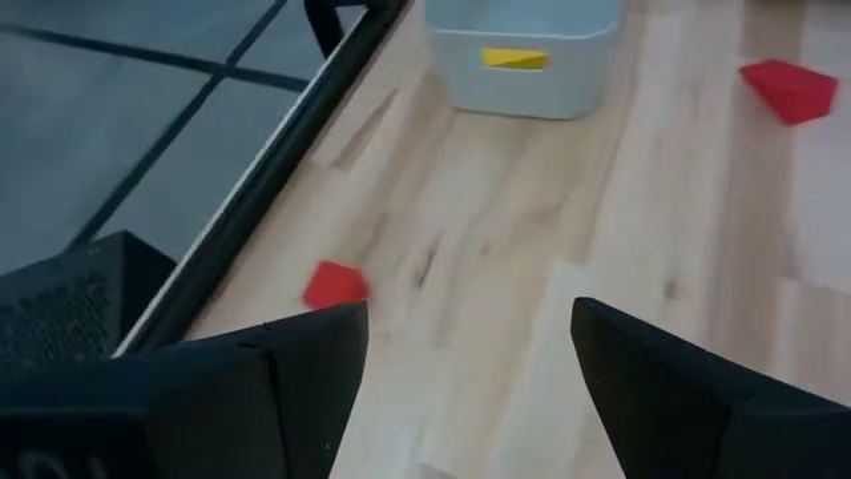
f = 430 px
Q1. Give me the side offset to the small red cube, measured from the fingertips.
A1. 7.3 centimetres to the left

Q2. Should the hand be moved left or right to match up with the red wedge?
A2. Right

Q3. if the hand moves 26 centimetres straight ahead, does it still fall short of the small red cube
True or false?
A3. False

